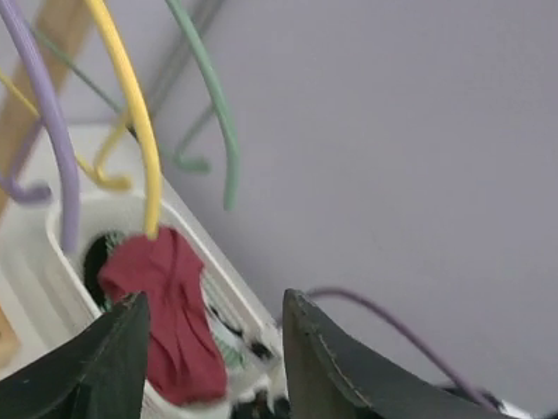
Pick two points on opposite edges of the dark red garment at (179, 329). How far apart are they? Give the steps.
True size ≈ 23.7 cm
Edge pixels: (133, 238), (214, 398)
Size in the image = √((214 - 133)² + (398 - 238)²) = 179 px
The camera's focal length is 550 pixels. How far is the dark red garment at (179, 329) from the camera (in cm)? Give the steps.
Distance = focal length × true size / size in the image = 550 × 23.7 / 179 = 72.8 cm
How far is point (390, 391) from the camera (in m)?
0.081
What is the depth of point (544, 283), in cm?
72.4
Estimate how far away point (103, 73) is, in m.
0.975
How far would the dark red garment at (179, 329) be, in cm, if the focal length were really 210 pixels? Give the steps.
Distance = focal length × true size / size in the image = 210 × 23.7 / 179 = 27.8 cm
